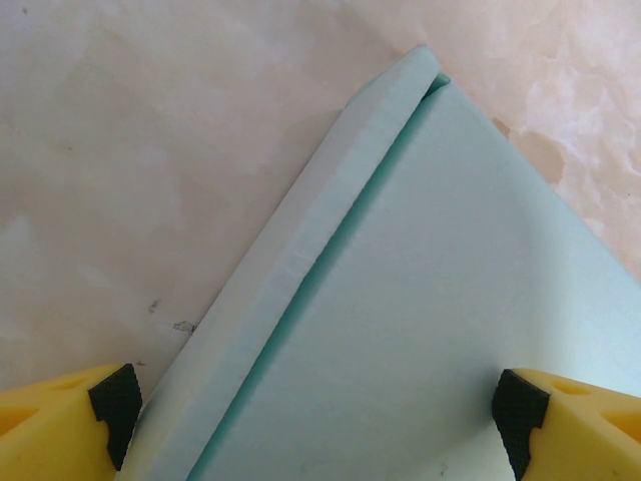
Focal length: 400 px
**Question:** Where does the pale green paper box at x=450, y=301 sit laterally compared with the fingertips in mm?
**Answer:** right 28 mm

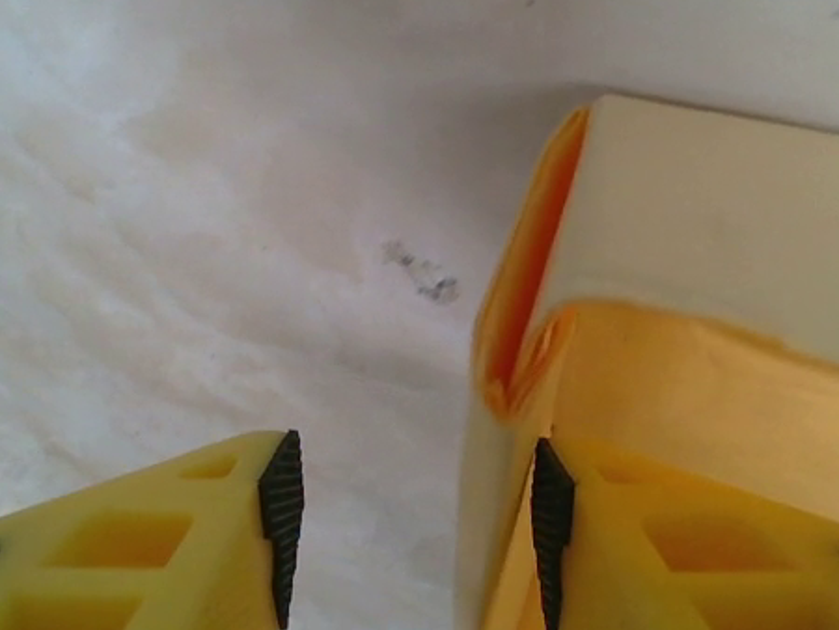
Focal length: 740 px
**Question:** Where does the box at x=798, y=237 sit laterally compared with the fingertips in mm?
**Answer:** right 40 mm

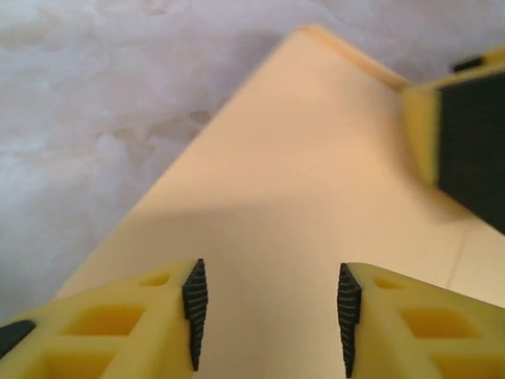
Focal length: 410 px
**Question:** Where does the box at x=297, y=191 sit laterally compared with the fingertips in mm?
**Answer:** right 10 mm

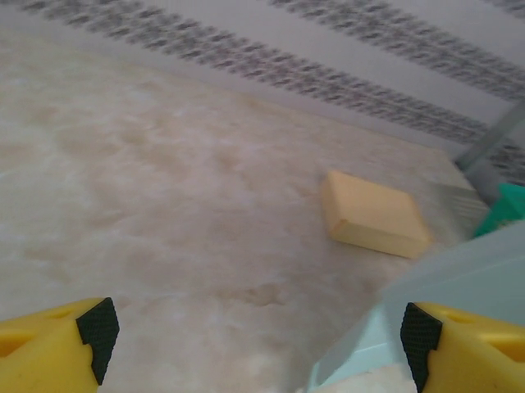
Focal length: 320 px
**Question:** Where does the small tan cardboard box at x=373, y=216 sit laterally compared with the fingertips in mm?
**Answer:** right 162 mm

